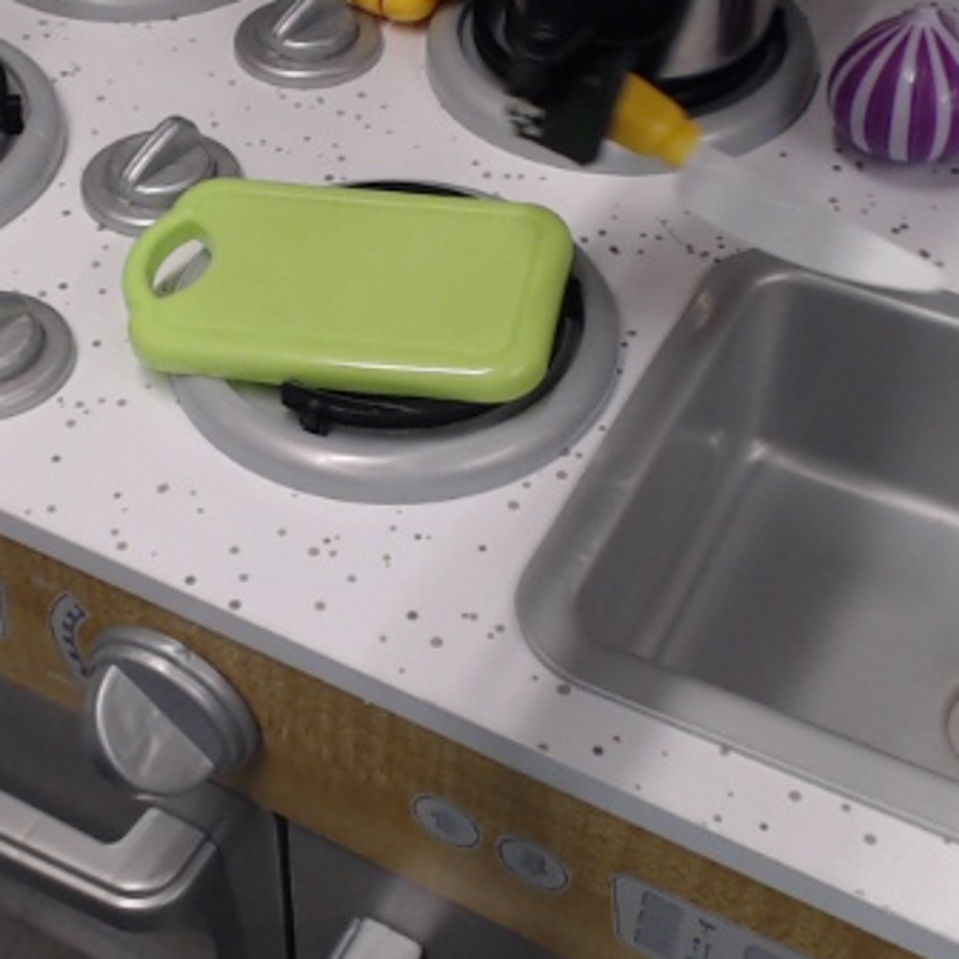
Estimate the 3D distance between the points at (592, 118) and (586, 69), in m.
0.017
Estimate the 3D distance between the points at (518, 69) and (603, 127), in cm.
3.0
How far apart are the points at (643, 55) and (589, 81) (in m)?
0.060
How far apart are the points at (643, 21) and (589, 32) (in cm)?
5.5
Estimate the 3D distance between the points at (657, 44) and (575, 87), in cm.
5.5
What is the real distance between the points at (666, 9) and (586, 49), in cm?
5.2
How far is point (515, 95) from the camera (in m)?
0.449
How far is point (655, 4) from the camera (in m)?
0.493
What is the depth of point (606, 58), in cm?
45.2
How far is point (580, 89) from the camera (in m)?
0.462
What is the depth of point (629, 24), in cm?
50.4
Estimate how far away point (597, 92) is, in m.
0.459
